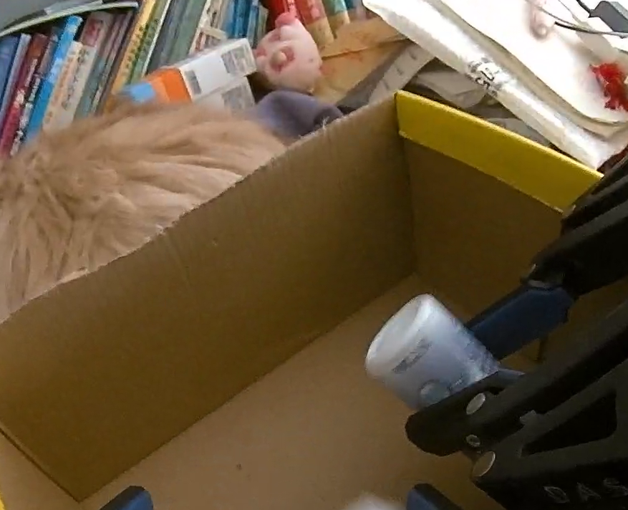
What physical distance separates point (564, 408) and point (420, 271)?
21.3 cm

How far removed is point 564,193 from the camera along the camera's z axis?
191 mm

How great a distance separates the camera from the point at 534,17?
1.478 ft

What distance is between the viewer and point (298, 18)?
0.610 meters

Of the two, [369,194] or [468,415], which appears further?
[369,194]

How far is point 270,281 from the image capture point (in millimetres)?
249

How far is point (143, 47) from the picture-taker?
0.525 meters

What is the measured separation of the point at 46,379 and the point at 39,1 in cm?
57.5

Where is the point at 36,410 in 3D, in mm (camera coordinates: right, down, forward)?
(-117, 61, 197)

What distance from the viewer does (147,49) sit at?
0.527 meters

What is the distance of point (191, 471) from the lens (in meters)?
0.242

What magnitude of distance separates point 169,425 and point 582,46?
1.552ft

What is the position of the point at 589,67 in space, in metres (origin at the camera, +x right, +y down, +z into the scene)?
(0.249, -0.182, 0.424)

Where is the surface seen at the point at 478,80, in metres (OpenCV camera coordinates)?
(0.131, -0.144, 0.401)

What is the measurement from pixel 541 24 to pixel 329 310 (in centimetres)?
36.5

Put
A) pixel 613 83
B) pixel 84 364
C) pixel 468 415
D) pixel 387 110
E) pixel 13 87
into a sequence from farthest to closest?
1. pixel 13 87
2. pixel 613 83
3. pixel 387 110
4. pixel 84 364
5. pixel 468 415

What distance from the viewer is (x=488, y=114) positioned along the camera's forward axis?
437 mm

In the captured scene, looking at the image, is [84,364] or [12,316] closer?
[12,316]

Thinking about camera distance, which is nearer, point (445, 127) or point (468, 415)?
point (468, 415)

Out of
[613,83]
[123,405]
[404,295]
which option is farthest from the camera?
[613,83]

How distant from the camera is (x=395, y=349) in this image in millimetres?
169

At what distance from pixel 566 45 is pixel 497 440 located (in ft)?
1.463

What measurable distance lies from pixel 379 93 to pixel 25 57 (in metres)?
0.359
